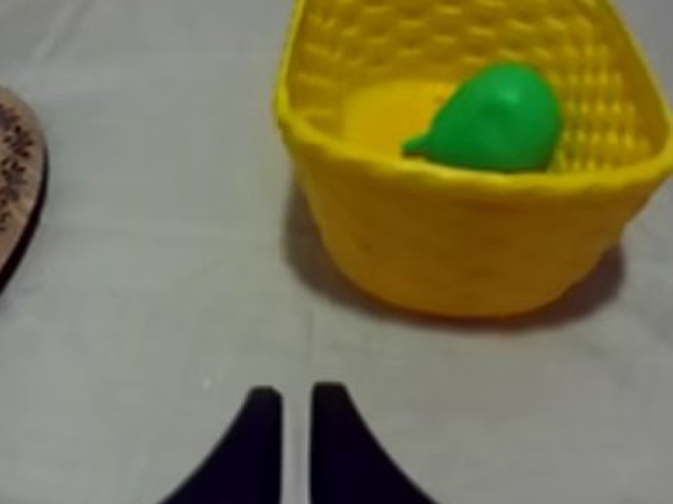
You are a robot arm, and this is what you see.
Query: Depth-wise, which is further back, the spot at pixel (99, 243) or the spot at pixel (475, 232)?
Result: Probably the spot at pixel (99, 243).
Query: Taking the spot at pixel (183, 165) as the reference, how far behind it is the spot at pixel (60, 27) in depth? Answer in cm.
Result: 10.9 cm, approximately.
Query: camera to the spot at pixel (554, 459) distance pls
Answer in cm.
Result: Estimated at 27.2 cm.
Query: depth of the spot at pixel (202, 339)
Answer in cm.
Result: Looks like 30.9 cm.
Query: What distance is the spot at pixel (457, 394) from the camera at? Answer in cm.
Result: The camera is 29.3 cm from the spot at pixel (457, 394).
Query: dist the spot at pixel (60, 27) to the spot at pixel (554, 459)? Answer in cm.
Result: They're about 47.1 cm apart.
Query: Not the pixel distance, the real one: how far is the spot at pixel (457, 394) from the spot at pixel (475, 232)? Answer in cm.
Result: It comes to 7.9 cm.
